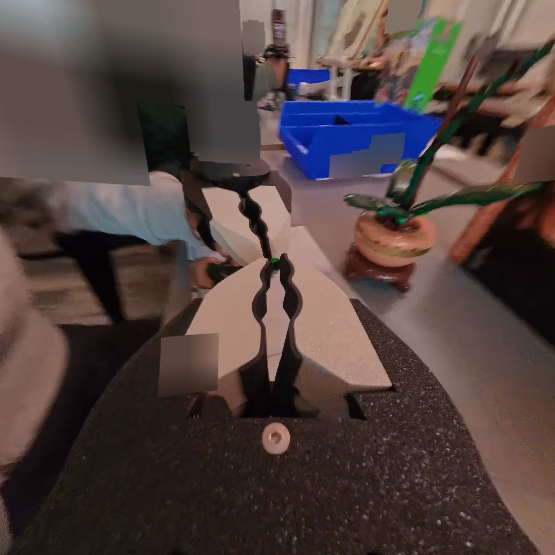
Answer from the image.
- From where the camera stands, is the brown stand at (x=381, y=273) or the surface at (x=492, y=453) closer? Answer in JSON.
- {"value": "surface at (x=492, y=453)"}
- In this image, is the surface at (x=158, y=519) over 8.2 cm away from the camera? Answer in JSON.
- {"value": false}
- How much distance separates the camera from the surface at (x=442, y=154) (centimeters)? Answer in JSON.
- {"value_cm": 64}
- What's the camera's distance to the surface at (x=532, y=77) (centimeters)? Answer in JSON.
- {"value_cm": 333}
